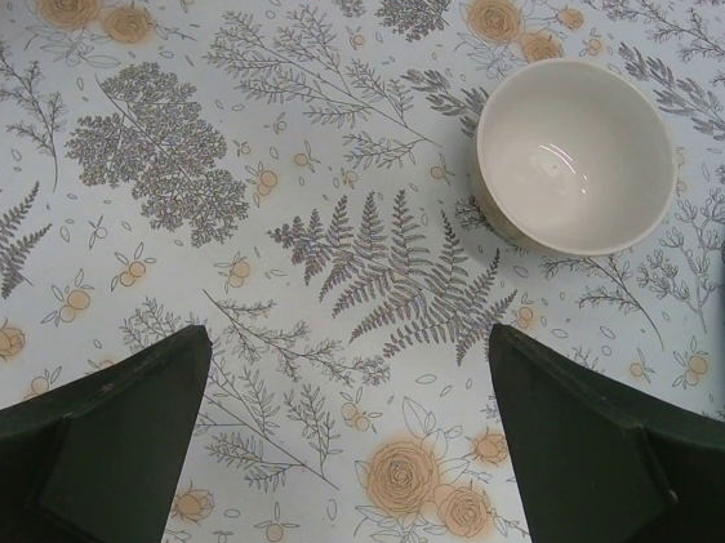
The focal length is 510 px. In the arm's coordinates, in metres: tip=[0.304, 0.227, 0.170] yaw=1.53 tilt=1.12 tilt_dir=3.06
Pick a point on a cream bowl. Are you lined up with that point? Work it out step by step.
Cream bowl: at (574, 176)
Going straight down, the gripper lands at: (327, 368)
Error right in the image ≈ 0.161 m
Error up in the image ≈ 0.127 m
Image right, in the arm's axes = (cos(yaw), sin(yaw)) = (cos(1.53), sin(1.53)) = (0.041, 0.999)
Image up, in the arm's axes = (-sin(yaw), cos(yaw)) = (-0.999, 0.041)
Move = error right × image right + error up × image up = 0.161 × (0.041, 0.999) + 0.127 × (-0.999, 0.041) = (-0.120, 0.166) m
Target = tip + move = (0.304, 0.227) + (-0.120, 0.166) = (0.184, 0.393) m
Length of the move = √((-0.120)² + 0.166²) = 0.205 m
Lined up (within 0.02 m)? 0.205 ≥ 0.02, so no
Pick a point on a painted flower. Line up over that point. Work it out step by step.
Painted flower: at (70, 3)
Going straight down, the gripper lands at: (327, 368)
Error right in the image ≈ -0.173 m
Error up in the image ≈ 0.232 m
Image right, in the arm's axes = (cos(yaw), sin(yaw)) = (cos(1.53), sin(1.53)) = (0.041, 0.999)
Image up, in the arm's axes = (-sin(yaw), cos(yaw)) = (-0.999, 0.041)
Move = error right × image right + error up × image up = -0.173 × (0.041, 0.999) + 0.232 × (-0.999, 0.041) = (-0.239, -0.163) m
Target = tip + move = (0.304, 0.227) + (-0.239, -0.163) = (0.065, 0.064) m
Length of the move = √((-0.239)² + (-0.163)²) = 0.289 m
Lined up before the move (within 0.02 m)? 0.289 ≥ 0.02, so no
